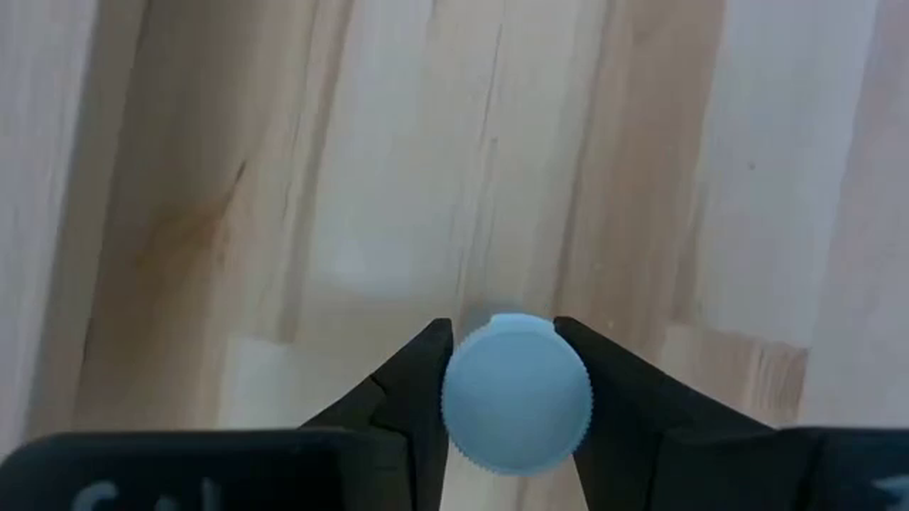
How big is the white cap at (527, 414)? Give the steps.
Real size ≈ 2.6 cm
Opposite edges: (467, 337), (563, 459)
Apparent size = √((563 - 467)² + (459 - 337)²) = 155 px
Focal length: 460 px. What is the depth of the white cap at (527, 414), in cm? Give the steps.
Depth = focal length · real size / apparent size = 460 · 2.6 / 155 = 7.7 cm
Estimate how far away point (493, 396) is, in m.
0.076
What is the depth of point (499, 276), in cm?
13.8
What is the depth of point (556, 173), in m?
0.137
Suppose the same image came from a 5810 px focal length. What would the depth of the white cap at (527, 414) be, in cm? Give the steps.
Depth = focal length · real size / apparent size = 5810 · 2.6 / 155 = 97.5 cm
